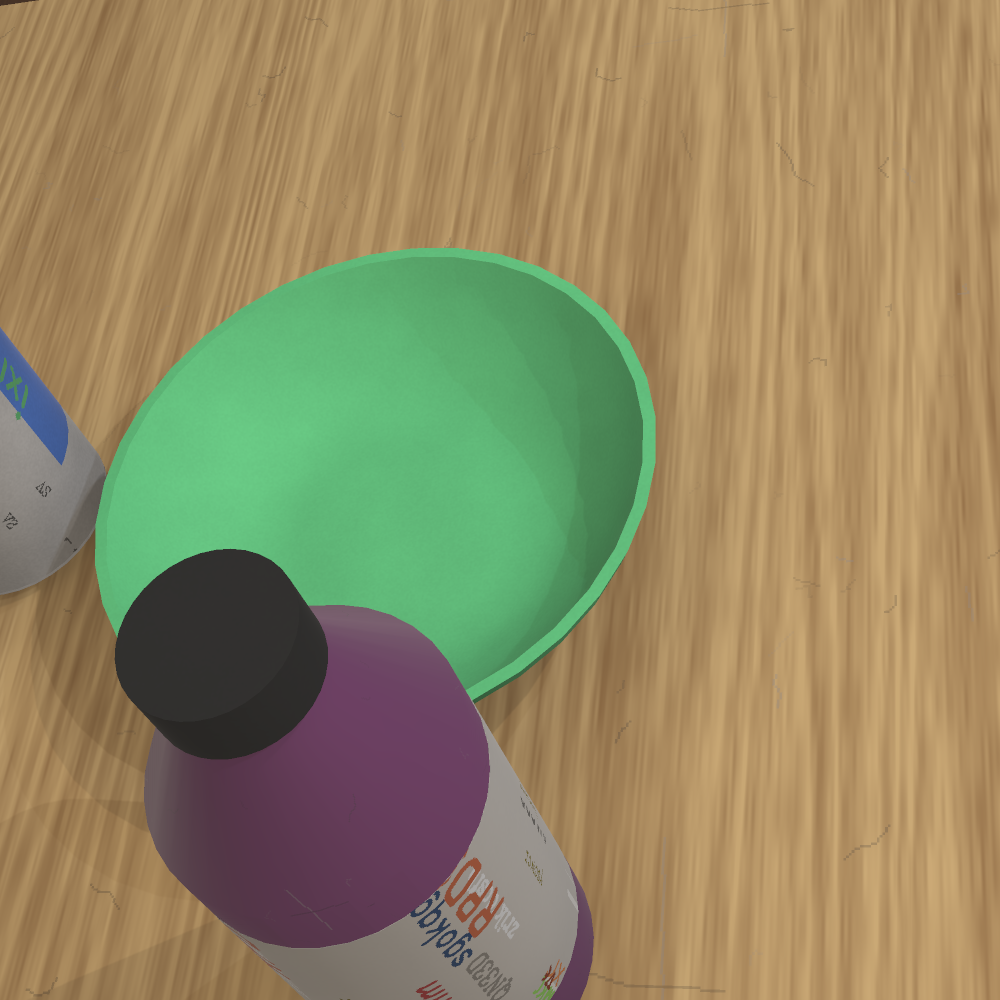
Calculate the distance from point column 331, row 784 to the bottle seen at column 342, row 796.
3 mm
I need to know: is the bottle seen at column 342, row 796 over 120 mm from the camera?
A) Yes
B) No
A
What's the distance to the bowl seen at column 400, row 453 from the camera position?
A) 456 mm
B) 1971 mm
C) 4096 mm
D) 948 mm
A
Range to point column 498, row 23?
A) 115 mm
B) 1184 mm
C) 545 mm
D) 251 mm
C
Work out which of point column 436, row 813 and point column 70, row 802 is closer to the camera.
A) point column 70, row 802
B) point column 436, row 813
B
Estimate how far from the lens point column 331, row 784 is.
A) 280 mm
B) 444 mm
A
